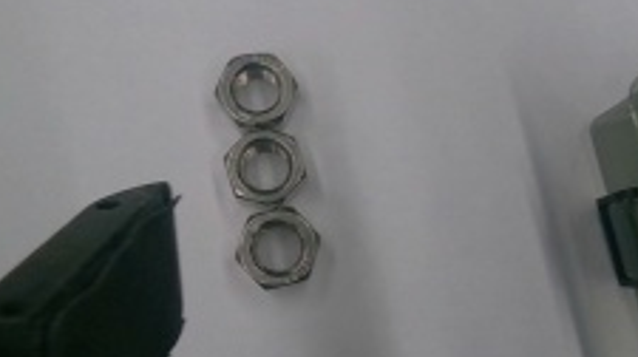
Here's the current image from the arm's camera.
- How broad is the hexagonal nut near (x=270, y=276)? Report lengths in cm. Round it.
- around 2cm
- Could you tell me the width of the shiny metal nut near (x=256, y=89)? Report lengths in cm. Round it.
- around 2cm
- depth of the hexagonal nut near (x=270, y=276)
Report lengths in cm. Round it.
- around 17cm
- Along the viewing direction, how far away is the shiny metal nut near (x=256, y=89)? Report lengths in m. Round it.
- around 0.18m
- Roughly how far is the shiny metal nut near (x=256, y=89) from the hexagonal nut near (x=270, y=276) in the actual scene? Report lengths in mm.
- around 55mm
